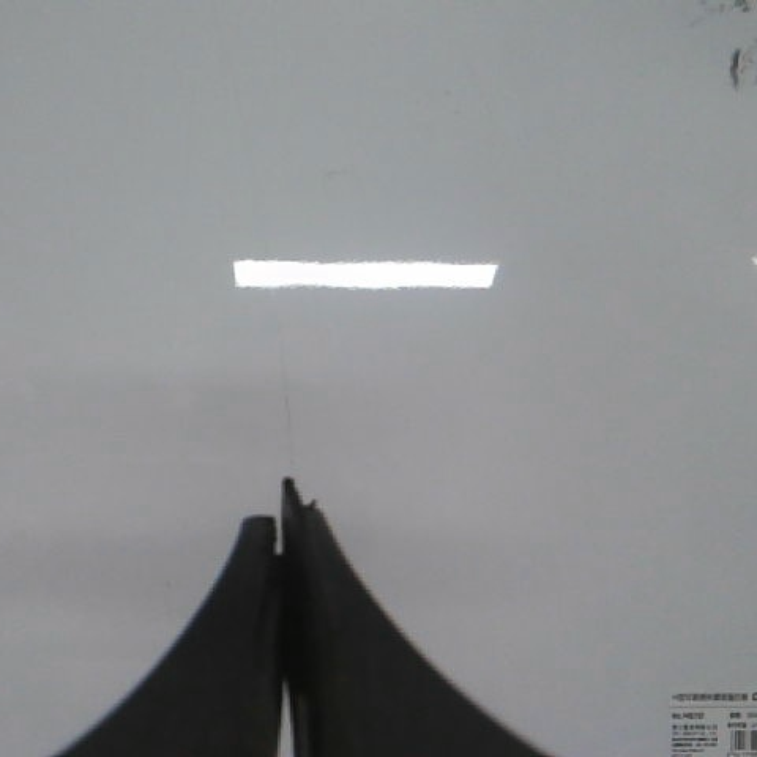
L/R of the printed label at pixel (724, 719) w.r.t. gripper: right
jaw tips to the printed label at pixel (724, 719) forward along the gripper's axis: 13.0 centimetres
